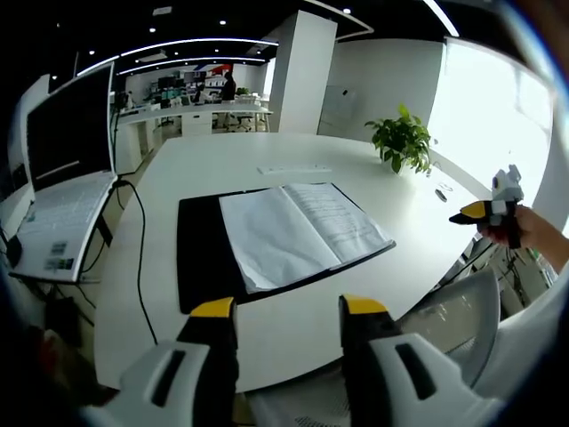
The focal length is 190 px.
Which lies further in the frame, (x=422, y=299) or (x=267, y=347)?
(x=422, y=299)

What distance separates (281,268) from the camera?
1.077ft

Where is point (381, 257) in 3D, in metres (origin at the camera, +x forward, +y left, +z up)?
(0.383, -0.218, -0.101)

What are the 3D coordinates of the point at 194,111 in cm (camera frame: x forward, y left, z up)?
(191.2, 117.4, 129.1)

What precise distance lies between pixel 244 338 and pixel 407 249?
1.426 feet

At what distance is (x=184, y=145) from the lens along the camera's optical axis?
0.81m

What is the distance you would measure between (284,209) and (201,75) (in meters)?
5.27

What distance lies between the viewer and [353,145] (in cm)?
124.1

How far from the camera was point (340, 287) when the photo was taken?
0.31 metres

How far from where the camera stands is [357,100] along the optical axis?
2732 mm

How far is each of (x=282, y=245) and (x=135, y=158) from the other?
2791mm

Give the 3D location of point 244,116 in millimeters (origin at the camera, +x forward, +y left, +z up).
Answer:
(3758, 948, 2199)

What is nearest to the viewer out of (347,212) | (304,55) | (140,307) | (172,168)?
(140,307)

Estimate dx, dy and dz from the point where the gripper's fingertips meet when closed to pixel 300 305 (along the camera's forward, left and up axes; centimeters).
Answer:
(16.0, -1.9, -9.0)

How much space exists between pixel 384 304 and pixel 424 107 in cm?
277.0

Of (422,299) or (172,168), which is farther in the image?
(172,168)

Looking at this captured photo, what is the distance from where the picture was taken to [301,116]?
2.86 m

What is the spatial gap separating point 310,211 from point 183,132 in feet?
7.51

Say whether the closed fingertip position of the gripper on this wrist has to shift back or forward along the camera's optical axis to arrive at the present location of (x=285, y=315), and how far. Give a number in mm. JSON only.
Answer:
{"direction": "forward", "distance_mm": 144}

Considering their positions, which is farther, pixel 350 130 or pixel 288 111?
pixel 350 130

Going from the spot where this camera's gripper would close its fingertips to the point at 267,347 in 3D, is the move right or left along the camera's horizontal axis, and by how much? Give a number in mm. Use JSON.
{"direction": "left", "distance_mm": 31}

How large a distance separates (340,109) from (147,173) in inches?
137.07

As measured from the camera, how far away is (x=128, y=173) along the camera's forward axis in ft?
6.36

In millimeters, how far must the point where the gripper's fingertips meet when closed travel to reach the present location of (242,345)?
170

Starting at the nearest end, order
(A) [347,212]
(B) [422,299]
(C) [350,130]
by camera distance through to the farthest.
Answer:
(B) [422,299] → (A) [347,212] → (C) [350,130]

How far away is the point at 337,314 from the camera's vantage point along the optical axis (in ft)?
0.88

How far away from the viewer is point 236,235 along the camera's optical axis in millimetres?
380
